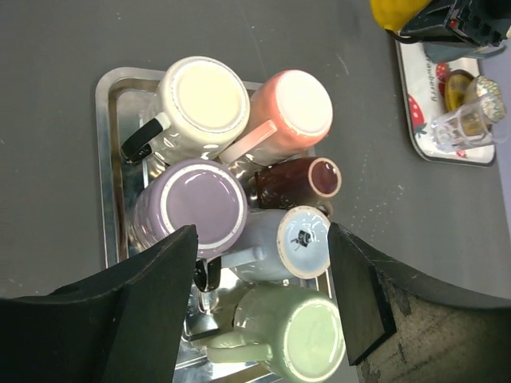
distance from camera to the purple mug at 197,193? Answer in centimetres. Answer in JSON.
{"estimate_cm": 25.3}
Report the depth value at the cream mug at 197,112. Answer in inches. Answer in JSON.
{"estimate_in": 10.5}
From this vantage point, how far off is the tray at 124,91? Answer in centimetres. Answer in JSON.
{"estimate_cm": 32.5}
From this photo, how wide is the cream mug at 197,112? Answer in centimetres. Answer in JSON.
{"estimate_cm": 7.6}
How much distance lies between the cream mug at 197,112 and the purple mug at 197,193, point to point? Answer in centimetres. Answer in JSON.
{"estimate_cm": 7.1}
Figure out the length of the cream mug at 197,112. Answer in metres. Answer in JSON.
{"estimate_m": 0.115}
